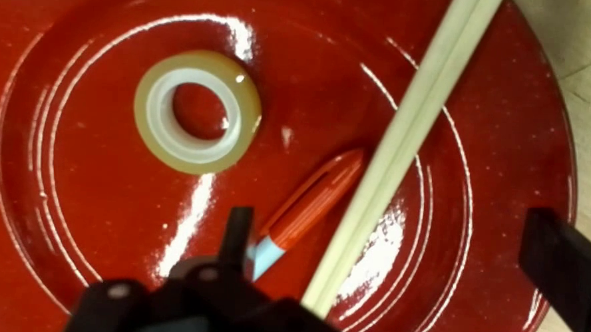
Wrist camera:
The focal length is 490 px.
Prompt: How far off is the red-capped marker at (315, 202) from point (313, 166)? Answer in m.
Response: 0.014 metres

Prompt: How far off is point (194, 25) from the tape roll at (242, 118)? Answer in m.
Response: 0.037 metres

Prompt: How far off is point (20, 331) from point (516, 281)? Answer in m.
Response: 0.220 metres

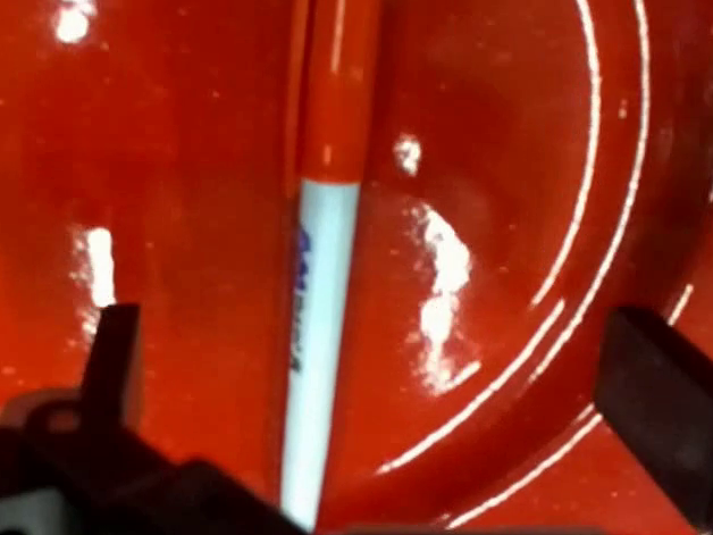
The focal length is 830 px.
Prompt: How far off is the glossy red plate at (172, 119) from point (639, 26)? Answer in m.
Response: 0.085 metres

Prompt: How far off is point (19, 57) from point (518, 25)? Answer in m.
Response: 0.088 metres

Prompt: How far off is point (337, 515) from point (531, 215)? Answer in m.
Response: 0.081 metres

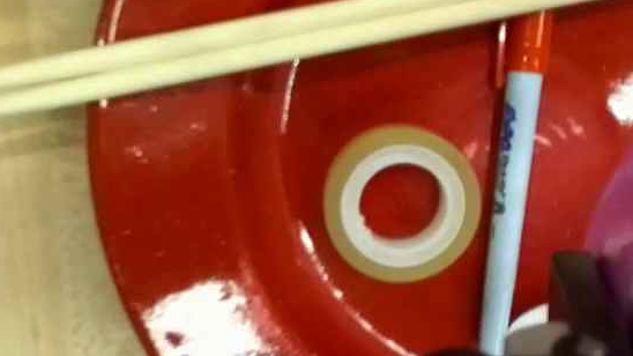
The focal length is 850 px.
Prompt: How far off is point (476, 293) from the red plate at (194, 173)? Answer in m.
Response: 0.092 metres

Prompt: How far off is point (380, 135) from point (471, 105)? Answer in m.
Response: 0.029 metres

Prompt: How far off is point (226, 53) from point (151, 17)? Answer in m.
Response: 0.021 metres

